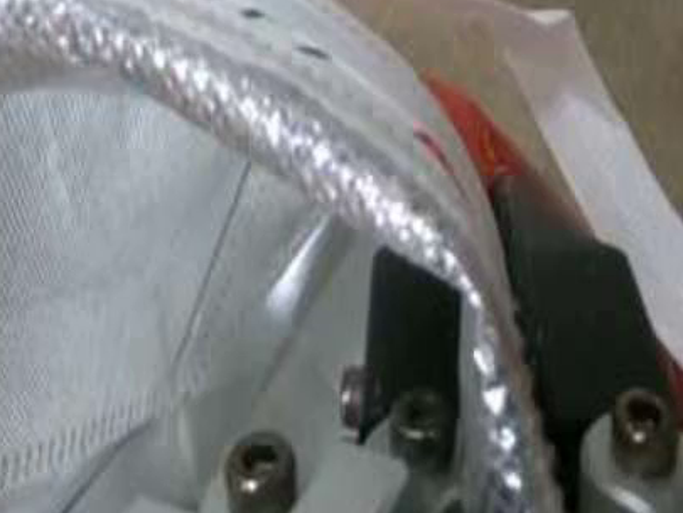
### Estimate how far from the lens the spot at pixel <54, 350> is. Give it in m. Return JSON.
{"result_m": 0.194}

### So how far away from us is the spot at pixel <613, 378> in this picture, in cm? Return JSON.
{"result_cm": 10.1}

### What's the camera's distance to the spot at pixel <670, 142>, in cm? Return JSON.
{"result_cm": 71.7}

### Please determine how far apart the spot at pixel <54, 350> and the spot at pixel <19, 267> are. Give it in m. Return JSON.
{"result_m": 0.017}

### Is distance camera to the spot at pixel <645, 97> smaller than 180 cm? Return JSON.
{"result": true}

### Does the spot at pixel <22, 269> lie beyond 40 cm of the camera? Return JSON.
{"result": false}

